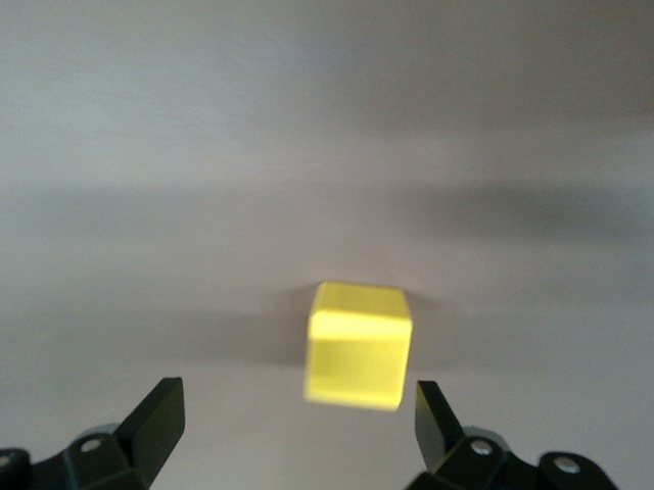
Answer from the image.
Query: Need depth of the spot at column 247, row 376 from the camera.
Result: 262 millimeters
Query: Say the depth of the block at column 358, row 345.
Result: 201 millimeters
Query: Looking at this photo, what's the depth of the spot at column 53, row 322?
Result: 263 millimeters
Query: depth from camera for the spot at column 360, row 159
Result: 225 millimeters
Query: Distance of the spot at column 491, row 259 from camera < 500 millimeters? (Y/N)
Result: Y
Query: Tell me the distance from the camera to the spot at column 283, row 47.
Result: 213 millimeters
